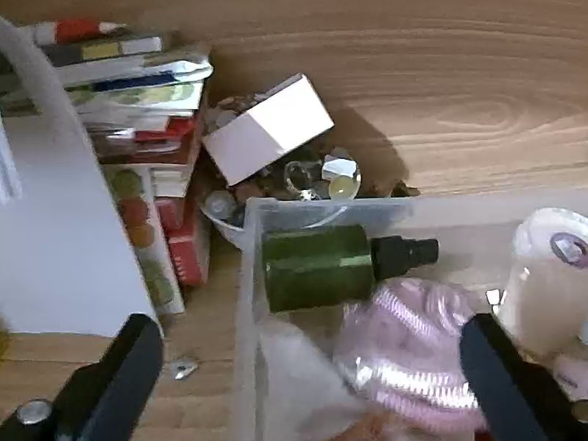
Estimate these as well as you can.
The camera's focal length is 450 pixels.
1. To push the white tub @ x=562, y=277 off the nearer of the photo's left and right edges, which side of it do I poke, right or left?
left
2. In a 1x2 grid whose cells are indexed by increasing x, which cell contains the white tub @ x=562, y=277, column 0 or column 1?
column 1
